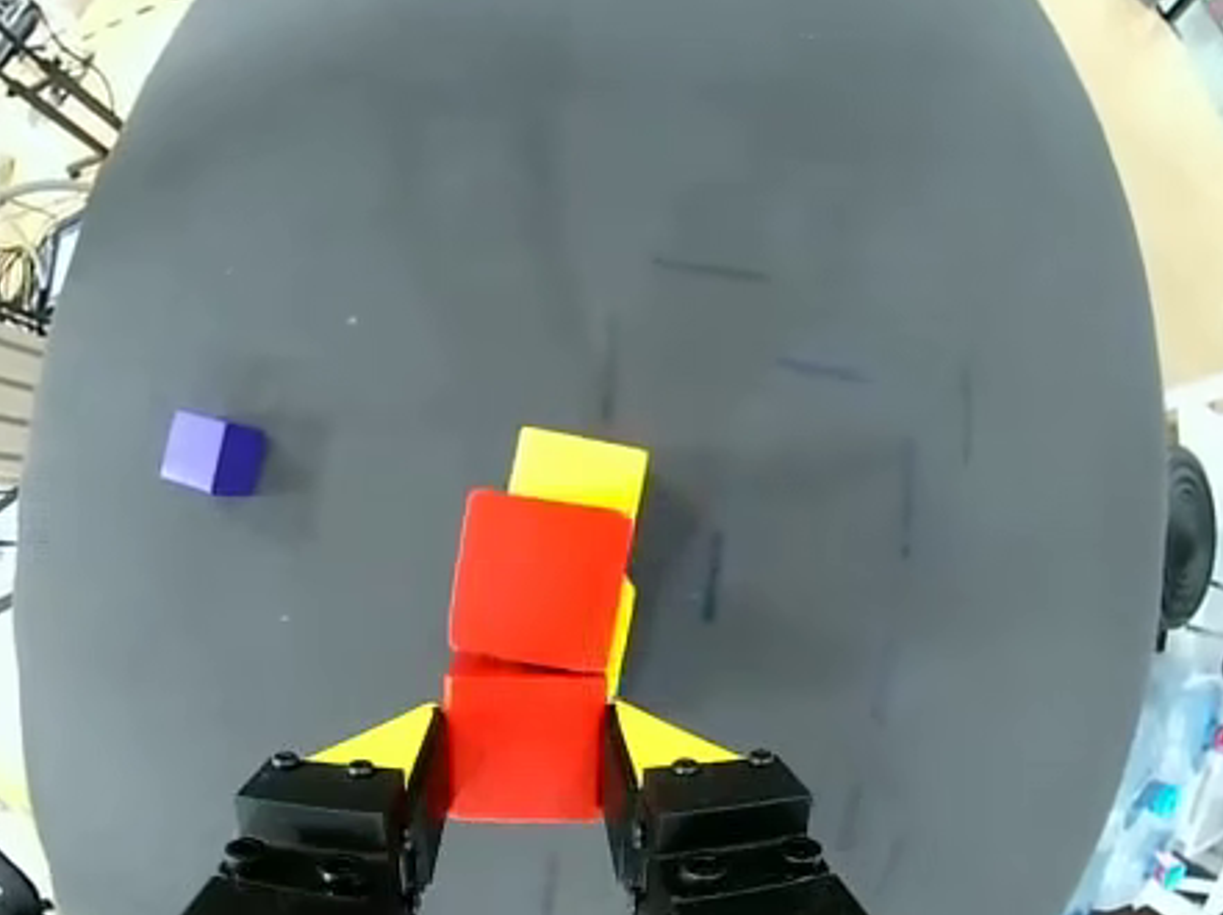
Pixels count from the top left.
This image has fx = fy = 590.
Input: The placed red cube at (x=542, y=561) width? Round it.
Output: 3 centimeters
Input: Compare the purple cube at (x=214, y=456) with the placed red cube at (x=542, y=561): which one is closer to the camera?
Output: the placed red cube
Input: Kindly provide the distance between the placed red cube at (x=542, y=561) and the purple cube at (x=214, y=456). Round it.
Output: 16 centimeters
